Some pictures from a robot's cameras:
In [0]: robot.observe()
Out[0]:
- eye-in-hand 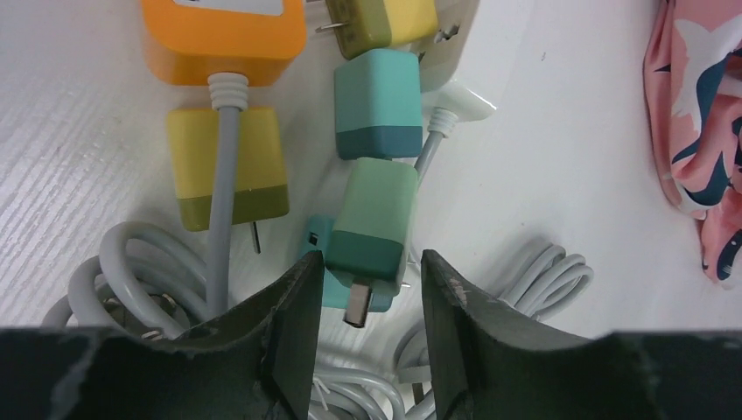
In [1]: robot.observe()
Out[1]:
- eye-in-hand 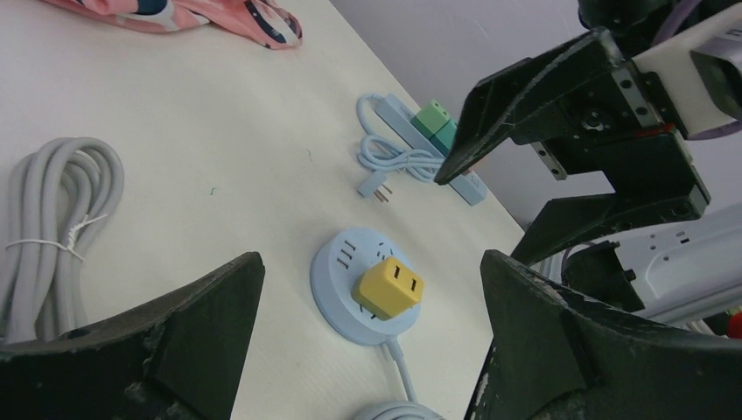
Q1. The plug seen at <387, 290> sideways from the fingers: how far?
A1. Close to 0.011 meters to the right.

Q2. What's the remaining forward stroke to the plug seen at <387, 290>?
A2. 0.059 meters or so.

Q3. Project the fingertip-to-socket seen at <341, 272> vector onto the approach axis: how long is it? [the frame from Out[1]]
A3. 0.085 meters.

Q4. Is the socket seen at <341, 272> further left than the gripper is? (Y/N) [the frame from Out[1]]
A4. Y

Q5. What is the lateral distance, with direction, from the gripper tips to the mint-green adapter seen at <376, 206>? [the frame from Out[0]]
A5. 0.002 meters to the right, approximately.

